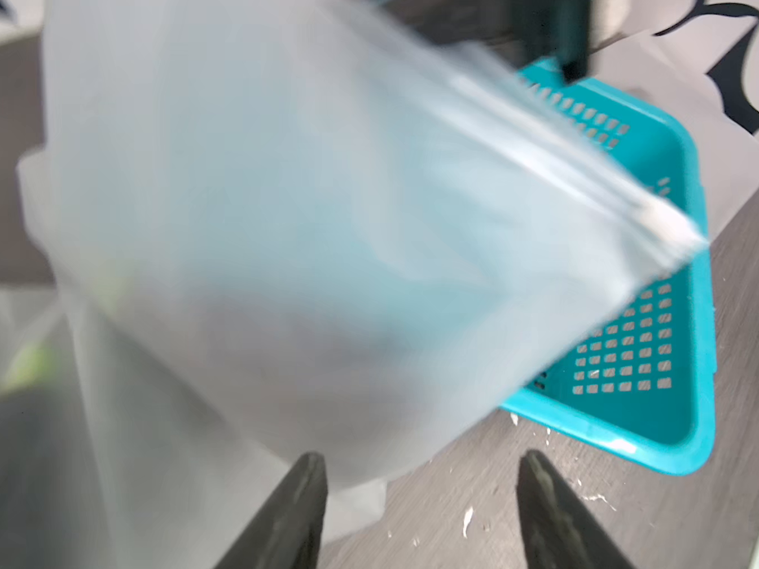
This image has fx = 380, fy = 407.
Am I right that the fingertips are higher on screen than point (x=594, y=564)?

Yes.

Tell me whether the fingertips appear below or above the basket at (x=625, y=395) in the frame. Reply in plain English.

The fingertips appear below the basket at (x=625, y=395) in the frame.

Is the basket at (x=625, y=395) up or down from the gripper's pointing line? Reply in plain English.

For pointing at the basket at (x=625, y=395), the required vertical shift in the gripper frame is down.

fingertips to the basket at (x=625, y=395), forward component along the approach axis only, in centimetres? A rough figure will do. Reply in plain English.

Only counting the approach direction, the basket is forward of the fingertip plane by 12 centimeters.

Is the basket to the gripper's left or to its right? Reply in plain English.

For alignment with the basket, the direction of travel is right.

